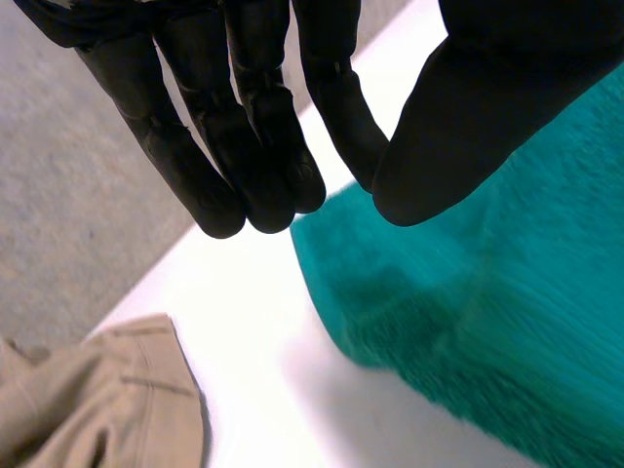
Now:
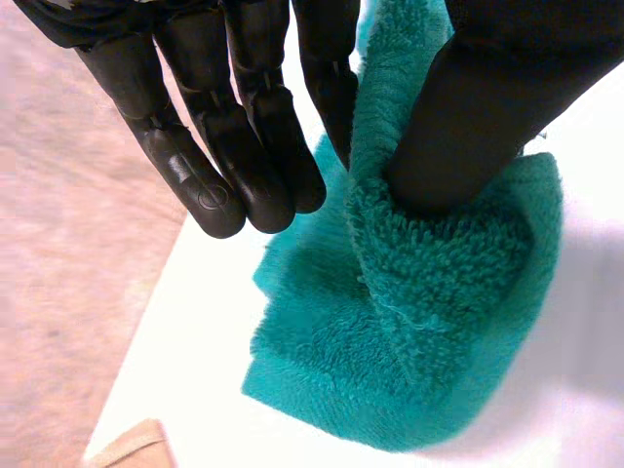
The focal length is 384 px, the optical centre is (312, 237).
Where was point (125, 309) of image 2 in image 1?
[154, 238]
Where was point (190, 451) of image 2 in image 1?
[196, 341]
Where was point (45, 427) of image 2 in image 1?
[55, 310]
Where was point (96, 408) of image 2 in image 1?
[100, 311]
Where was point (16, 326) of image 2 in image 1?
[66, 217]
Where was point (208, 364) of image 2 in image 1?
[227, 285]
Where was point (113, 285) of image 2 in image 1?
[153, 214]
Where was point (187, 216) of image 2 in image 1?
hidden
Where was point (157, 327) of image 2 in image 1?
[180, 258]
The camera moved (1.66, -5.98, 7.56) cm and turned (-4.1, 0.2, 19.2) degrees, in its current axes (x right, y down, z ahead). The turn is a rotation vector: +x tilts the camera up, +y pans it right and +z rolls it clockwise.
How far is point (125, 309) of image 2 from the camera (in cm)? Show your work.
Match in image 1: (154, 238)
Lens distortion: small
Corrected for the turn = (154, 238) rotated by (4.1, -0.2, -19.2) degrees = (157, 263)
Shift in y = 263 - 309 = -46 px
Pixels from centre = 263 - 237 = 26 px
Depth = (focal length * move down - pixels from centre * move ahead) / shift = (384 * (-5.98) - 26 * 7.56) / (-46) = (-2296.32 - 196.56) / (-46) = -2492.88 / (-46) = 54.2 cm
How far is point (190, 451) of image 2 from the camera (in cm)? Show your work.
Match in image 1: (196, 341)
Lens distortion: small
Corrected for the turn = (196, 341) rotated by (4.1, -0.2, -19.2) degrees = (232, 344)
Shift in y = 344 - 451 = -107 px
Pixels from centre = 344 - 237 = 107 px
Depth = (focal length * move down - pixels from centre * move ahead) / shift = (384 * (-5.98) - 107 * 7.56) / (-107) = (-2296.32 - 808.92) / (-107) = -3105.24 / (-107) = 29.0 cm
